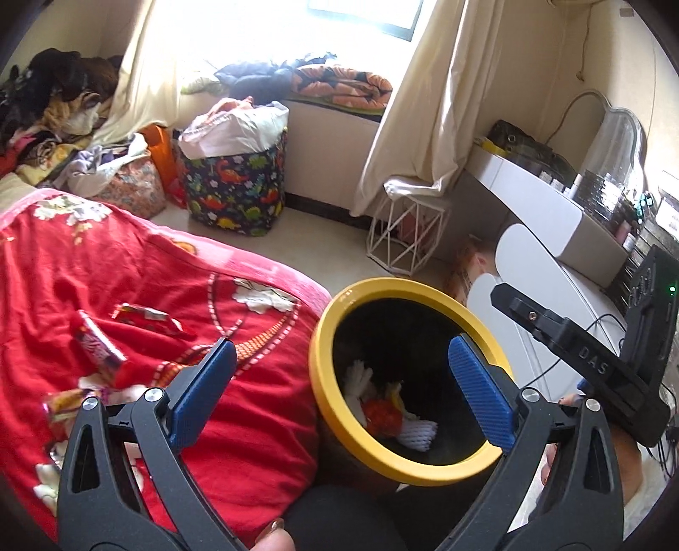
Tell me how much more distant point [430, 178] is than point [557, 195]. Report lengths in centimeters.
Point [430, 178] is farther from the camera than point [557, 195] by 66.1 centimeters.
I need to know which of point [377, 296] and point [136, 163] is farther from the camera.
Of the two, point [377, 296] and point [136, 163], the farther is point [136, 163].
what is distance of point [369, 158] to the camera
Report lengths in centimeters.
Point [369, 158] appears at a camera distance of 113.3 centimeters.
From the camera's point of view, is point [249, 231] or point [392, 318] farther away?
In terms of distance to the camera, between point [392, 318] and point [249, 231] the larger belongs to point [249, 231].
